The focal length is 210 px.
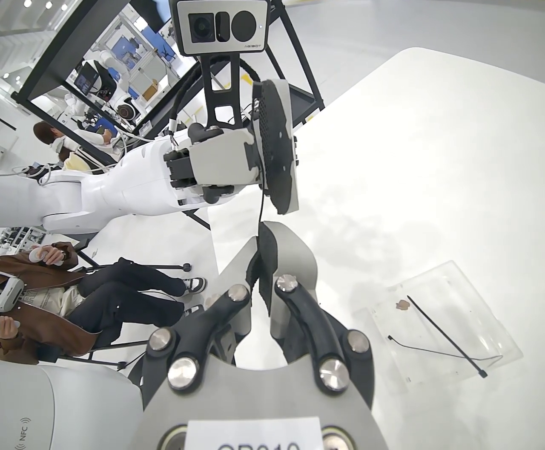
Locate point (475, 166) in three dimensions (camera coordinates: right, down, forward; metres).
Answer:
(0.266, -0.067, 0.255)

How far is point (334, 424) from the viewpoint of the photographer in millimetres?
48

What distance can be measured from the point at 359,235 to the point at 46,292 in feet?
4.076

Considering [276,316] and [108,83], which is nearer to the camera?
[276,316]

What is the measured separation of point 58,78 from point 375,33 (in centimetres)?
195.8

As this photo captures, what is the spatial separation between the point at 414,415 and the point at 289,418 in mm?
234

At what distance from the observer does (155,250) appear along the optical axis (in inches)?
61.58

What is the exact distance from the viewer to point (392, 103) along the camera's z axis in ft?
1.221

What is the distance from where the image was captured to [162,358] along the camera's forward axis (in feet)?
0.200

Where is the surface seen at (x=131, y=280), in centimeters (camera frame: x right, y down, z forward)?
(-59.8, 26.8, 86.9)

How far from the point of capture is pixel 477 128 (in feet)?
0.899

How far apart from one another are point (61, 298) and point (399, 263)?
1269 mm

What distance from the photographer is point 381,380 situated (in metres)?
0.209

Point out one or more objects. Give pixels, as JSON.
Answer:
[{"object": "thin black zip tie", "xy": [260, 209]}, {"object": "clear plastic tray", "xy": [454, 310]}]

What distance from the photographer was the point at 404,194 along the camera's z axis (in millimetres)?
287

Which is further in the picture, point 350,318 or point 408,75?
point 408,75

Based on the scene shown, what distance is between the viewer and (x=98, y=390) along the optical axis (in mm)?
319

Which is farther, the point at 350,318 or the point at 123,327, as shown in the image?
the point at 123,327
